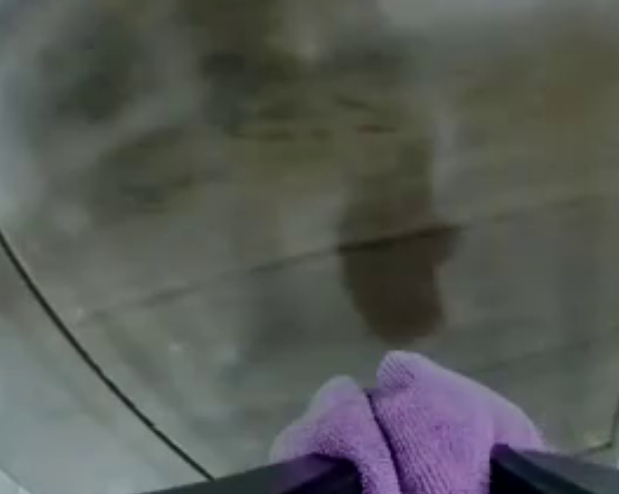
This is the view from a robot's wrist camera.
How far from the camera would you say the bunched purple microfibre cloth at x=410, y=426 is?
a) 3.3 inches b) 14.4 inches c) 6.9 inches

a

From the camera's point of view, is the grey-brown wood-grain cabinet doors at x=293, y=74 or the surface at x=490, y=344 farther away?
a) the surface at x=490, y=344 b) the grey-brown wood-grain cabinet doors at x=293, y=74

a

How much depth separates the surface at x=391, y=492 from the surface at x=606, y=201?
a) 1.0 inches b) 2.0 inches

b

